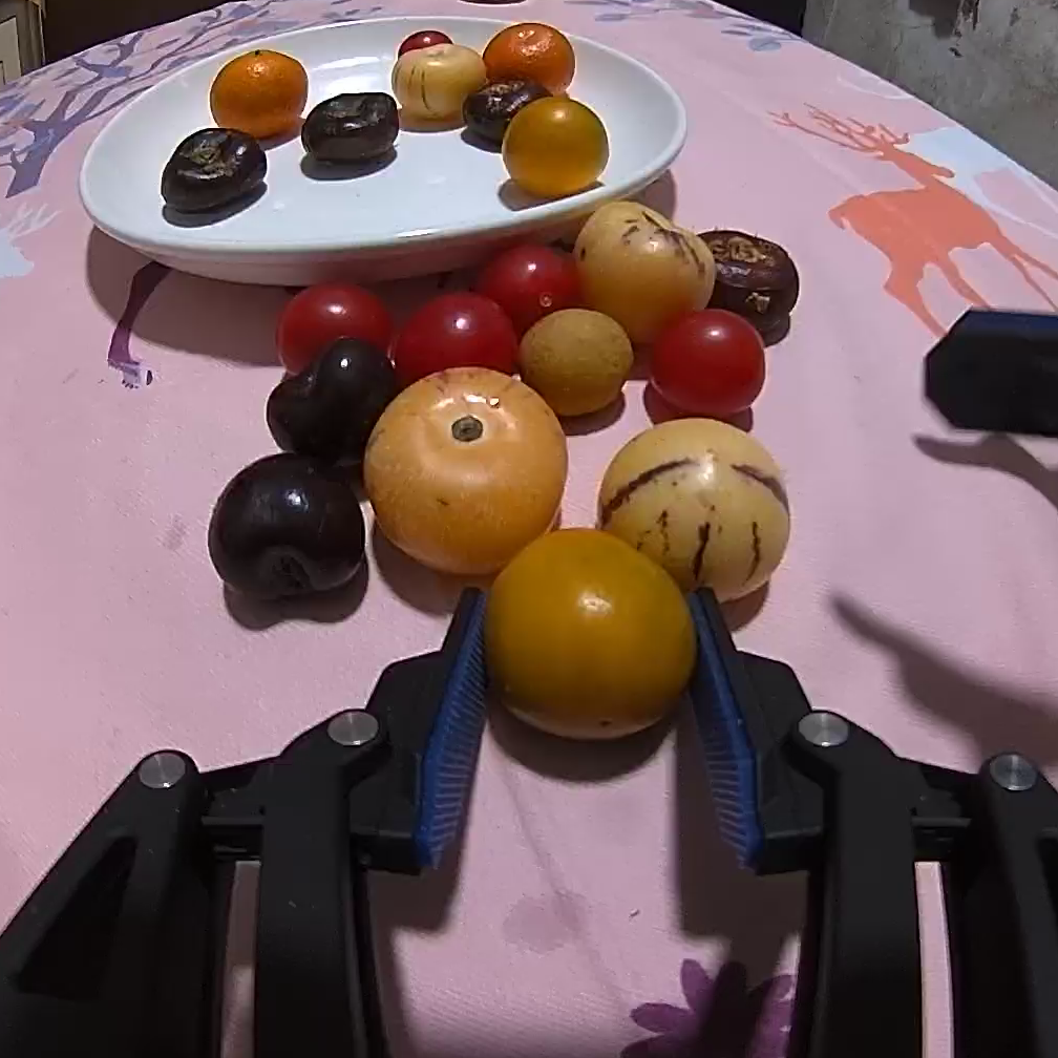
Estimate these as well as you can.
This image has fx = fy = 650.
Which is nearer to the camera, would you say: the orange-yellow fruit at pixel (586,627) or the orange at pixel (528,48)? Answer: orange-yellow fruit
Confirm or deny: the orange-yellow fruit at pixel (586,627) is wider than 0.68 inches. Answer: Yes
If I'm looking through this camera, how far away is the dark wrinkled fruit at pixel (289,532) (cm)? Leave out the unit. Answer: 11.4
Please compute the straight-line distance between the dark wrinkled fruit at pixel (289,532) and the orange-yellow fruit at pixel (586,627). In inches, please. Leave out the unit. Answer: 2.4
